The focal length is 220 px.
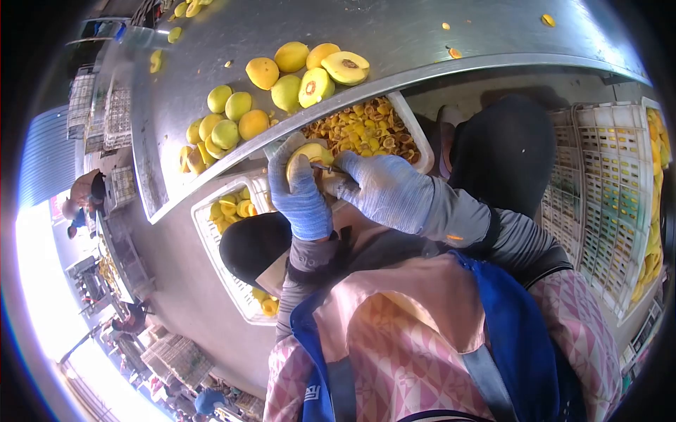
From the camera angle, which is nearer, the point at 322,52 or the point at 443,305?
the point at 443,305

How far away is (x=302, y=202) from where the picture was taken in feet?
0.800

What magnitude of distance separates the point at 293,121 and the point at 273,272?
27.2 centimetres

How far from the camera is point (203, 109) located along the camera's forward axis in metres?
0.388

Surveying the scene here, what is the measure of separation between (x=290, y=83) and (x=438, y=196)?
0.289m

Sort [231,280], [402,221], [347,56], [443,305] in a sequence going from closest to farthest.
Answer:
[443,305] < [402,221] < [347,56] < [231,280]

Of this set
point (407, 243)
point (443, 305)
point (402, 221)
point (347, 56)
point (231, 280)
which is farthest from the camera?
point (231, 280)

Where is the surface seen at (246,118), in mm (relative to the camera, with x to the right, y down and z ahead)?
(-186, -181, 336)

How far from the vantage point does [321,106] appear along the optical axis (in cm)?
28.1

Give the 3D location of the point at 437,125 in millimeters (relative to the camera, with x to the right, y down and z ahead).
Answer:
(292, -300, 620)

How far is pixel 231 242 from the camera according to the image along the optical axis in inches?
15.15

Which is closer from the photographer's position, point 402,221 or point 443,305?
point 443,305

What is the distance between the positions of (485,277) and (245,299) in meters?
0.887

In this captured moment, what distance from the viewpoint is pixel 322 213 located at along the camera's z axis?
0.260m

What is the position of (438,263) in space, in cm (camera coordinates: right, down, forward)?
(10.3, 5.3, 22.9)

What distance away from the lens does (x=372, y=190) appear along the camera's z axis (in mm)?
219

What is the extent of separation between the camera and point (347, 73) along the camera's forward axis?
10.26 inches

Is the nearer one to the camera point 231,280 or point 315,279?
point 315,279

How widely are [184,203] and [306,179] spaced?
129.1 centimetres

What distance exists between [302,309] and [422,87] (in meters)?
0.709

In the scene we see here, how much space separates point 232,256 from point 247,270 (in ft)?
0.137

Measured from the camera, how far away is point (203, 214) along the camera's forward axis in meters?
0.709

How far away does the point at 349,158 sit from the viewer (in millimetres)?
232
